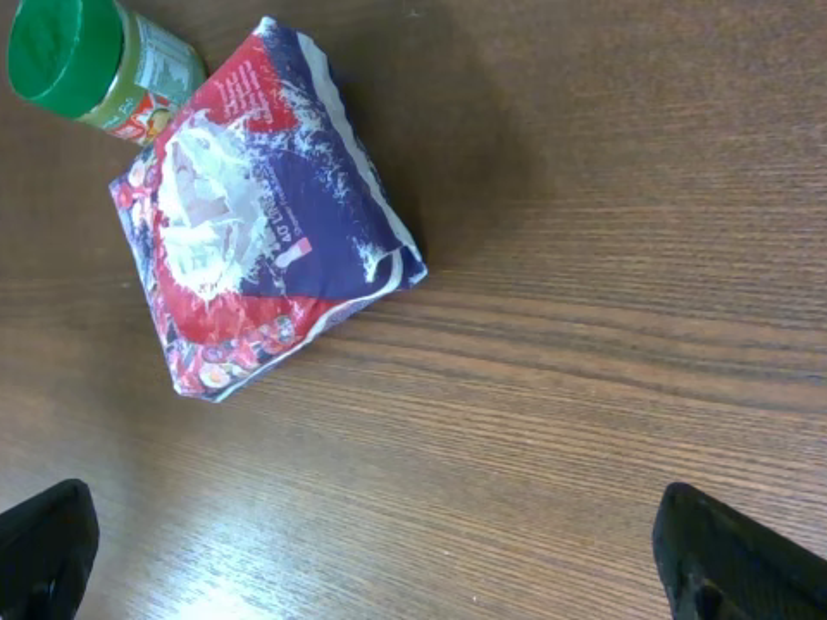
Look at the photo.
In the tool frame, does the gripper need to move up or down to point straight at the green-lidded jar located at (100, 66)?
up

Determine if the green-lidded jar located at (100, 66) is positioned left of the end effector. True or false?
true

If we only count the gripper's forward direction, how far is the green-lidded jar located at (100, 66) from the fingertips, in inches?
around 8.9 in

